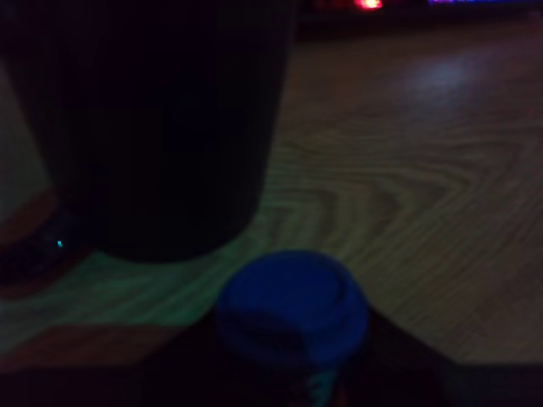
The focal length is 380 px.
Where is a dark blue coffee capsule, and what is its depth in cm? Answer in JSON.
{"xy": [293, 309], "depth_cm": 8.4}
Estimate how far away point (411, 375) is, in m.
0.063
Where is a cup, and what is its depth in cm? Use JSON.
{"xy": [169, 128], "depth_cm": 9.5}
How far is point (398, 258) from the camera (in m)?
0.151
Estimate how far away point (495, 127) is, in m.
0.219
